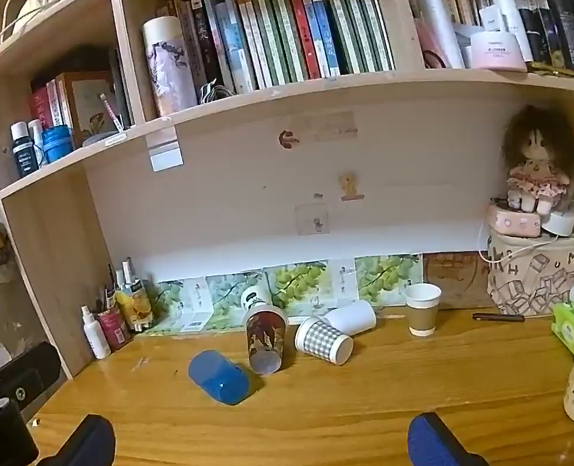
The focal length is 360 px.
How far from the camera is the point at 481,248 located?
2.427 feet

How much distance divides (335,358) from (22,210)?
700 millimetres

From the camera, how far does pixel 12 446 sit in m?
0.064

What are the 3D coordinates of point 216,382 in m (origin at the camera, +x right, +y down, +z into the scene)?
(-0.109, 0.230, 0.520)

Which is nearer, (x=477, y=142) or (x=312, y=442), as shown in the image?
(x=312, y=442)

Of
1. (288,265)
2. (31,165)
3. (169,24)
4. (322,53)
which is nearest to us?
(169,24)

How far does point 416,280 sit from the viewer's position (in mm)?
788

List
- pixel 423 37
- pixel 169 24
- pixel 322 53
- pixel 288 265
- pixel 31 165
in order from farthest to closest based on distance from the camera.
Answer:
pixel 288 265
pixel 31 165
pixel 322 53
pixel 169 24
pixel 423 37

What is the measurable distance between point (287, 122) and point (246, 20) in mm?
248

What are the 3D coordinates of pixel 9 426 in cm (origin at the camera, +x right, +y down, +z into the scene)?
(-7.5, 4.8, 6.6)

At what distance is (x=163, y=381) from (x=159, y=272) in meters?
0.345

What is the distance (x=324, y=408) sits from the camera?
1.612 ft

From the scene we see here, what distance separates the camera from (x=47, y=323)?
64.4 centimetres

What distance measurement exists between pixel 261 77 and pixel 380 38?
0.213 meters

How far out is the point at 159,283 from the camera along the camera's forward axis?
2.971 ft

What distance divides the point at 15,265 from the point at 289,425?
0.664 meters

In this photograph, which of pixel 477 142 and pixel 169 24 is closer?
pixel 169 24

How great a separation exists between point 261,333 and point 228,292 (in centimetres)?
27.6

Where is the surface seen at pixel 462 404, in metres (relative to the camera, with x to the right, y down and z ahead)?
(0.262, 0.232, 0.439)

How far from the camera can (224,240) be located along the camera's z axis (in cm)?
84.4

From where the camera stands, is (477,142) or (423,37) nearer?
(423,37)

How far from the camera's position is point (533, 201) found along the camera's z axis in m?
0.602

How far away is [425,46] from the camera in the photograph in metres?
0.425
